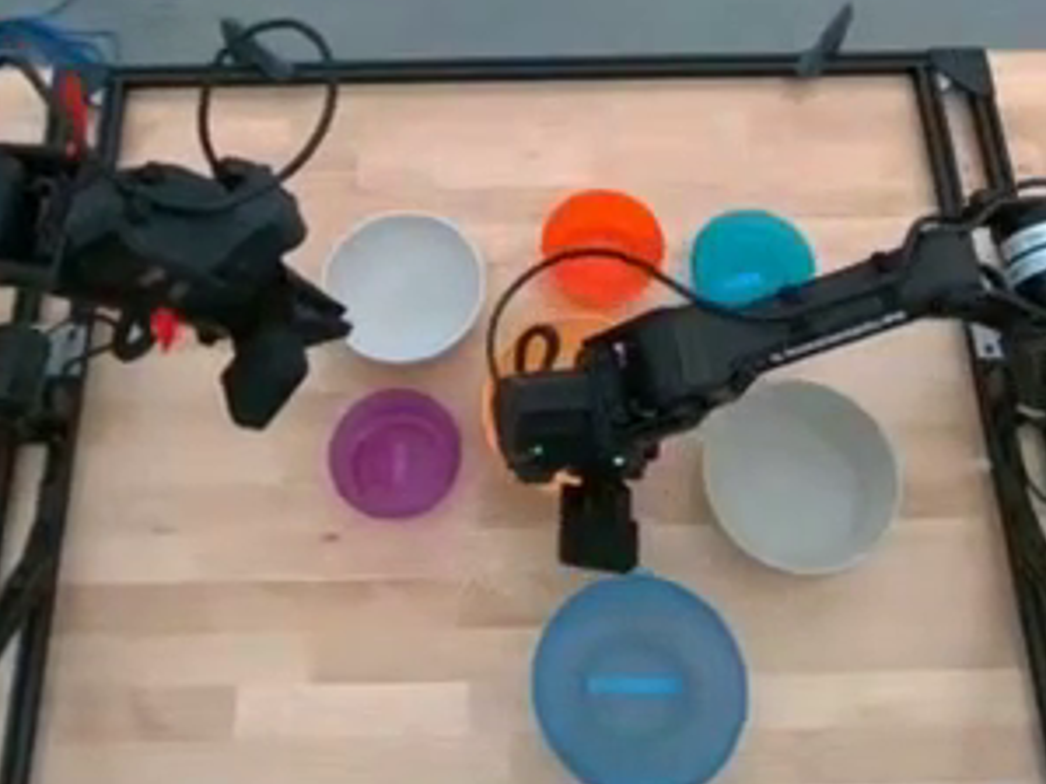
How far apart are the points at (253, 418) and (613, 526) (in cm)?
31.4
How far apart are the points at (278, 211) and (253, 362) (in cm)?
9.1
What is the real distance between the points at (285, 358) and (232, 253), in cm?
7.3
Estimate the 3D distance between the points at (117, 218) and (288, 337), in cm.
13.3
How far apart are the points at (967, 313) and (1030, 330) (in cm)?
4.2
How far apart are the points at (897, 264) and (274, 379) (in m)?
0.38
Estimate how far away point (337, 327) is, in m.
0.76
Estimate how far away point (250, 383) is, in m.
0.66
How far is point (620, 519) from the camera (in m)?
0.85
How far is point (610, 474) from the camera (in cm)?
86.4
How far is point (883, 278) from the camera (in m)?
0.69
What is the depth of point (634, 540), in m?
0.85
